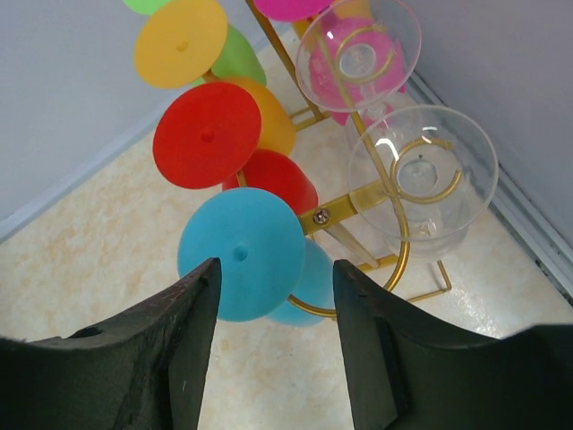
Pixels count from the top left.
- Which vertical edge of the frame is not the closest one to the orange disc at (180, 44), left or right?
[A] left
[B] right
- B
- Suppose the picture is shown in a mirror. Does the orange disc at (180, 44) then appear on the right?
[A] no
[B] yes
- B
